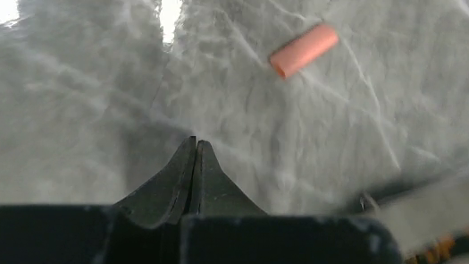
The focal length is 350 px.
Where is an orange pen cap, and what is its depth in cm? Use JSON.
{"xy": [304, 51], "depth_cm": 16.0}
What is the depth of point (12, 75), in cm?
13.8
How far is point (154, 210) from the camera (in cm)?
7.5
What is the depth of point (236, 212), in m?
0.08
